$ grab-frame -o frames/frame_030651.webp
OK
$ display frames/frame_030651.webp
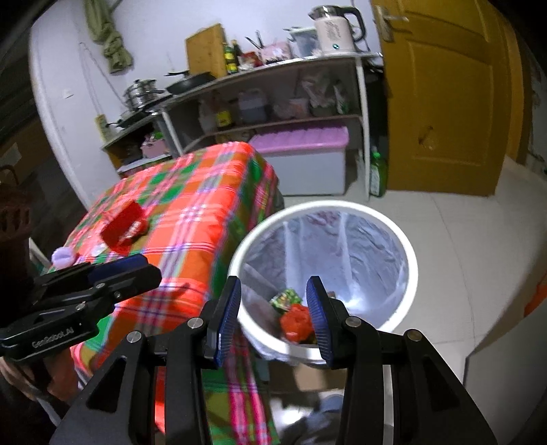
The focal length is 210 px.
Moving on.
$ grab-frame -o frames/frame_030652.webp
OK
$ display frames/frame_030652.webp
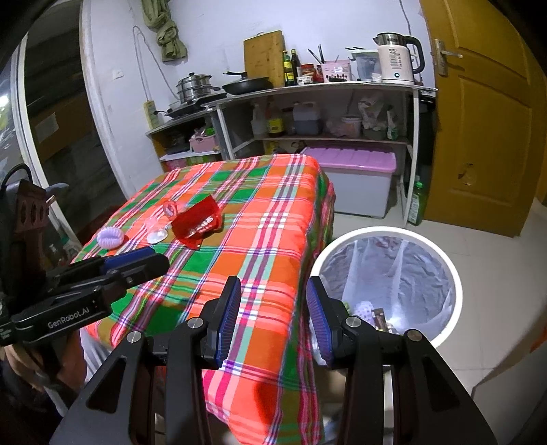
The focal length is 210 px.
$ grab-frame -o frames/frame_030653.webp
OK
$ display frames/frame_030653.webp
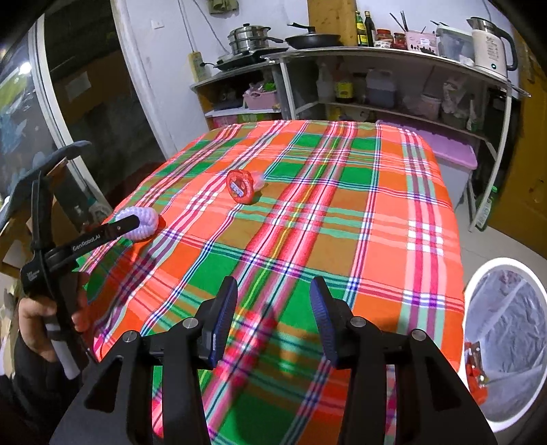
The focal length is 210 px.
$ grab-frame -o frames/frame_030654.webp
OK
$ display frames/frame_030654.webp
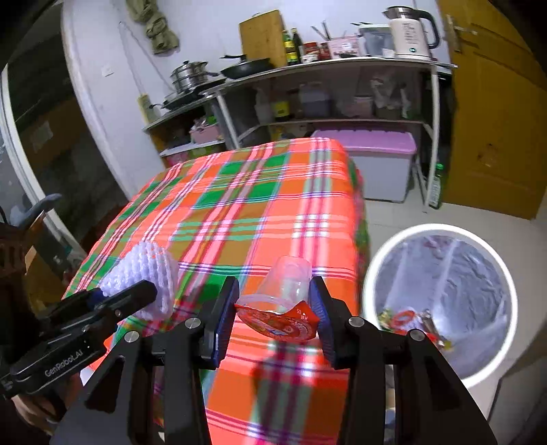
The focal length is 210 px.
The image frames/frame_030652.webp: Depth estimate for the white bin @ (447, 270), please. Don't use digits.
Twenty-five centimetres.
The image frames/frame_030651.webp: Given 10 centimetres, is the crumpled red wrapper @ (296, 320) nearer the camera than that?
No.
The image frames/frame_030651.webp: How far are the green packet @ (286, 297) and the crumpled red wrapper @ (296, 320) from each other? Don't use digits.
Nine centimetres.
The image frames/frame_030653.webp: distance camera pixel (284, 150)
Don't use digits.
Thirty-six centimetres.
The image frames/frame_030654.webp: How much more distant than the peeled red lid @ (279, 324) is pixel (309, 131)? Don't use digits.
One hundred eight centimetres.
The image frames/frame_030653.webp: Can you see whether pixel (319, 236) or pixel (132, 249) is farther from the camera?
Pixel (132, 249).
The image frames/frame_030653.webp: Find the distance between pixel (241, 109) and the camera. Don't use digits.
One hundred thirteen centimetres.
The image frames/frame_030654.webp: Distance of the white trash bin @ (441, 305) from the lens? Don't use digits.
Thirty centimetres.
